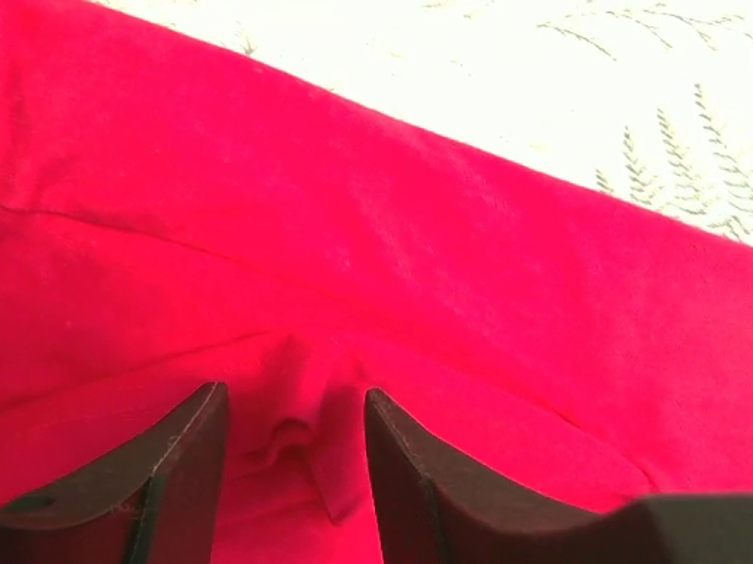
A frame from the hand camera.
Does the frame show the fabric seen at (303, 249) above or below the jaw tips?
Above.
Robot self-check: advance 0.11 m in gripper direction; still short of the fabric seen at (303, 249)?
No.
